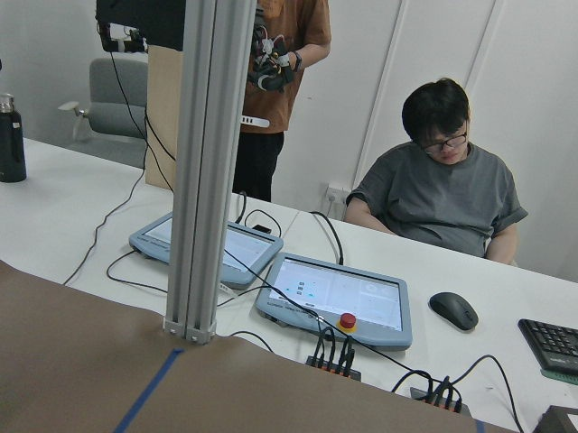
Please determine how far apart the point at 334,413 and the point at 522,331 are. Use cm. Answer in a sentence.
From the point at 334,413 to the point at 522,331 it is 59.0 cm.

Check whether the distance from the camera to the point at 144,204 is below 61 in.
yes

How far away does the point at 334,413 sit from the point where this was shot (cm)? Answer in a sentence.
Along the camera's viewing axis, the point at 334,413 is 51.2 cm out.

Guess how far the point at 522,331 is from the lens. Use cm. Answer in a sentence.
The camera is separated from the point at 522,331 by 89.8 cm.

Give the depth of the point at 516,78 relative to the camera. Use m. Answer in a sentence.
Looking through the camera, the point at 516,78 is about 2.066 m away.

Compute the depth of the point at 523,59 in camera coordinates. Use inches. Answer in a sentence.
The distance between the lens and the point at 523,59 is 79.8 in.

